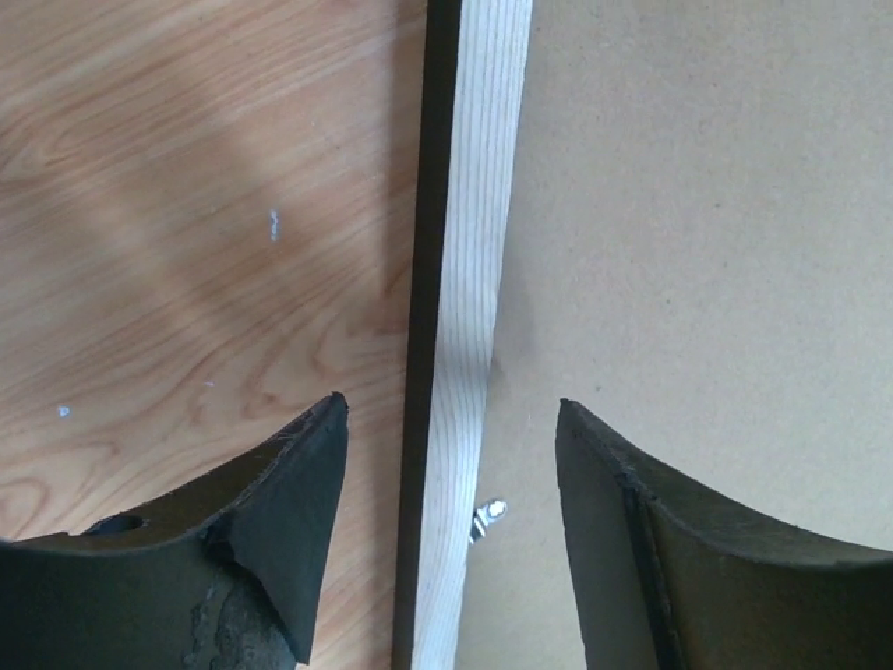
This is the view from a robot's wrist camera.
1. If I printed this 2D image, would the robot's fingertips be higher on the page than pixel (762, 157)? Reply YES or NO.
NO
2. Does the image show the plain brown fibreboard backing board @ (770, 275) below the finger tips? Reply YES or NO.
NO
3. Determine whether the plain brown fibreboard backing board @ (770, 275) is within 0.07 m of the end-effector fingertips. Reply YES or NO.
NO
